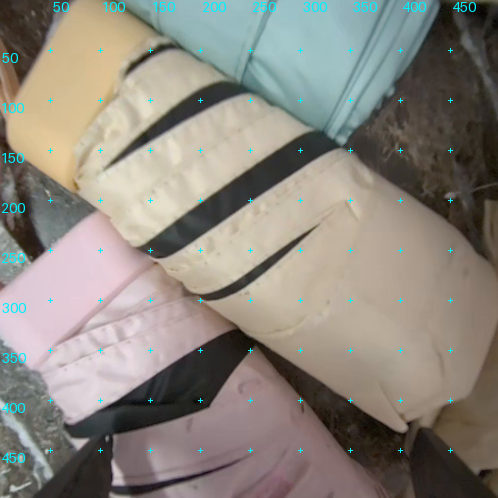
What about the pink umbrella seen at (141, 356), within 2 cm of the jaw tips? no
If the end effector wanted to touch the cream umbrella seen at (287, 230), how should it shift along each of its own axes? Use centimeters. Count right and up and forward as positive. (+0.6, +5.3, +2.5)
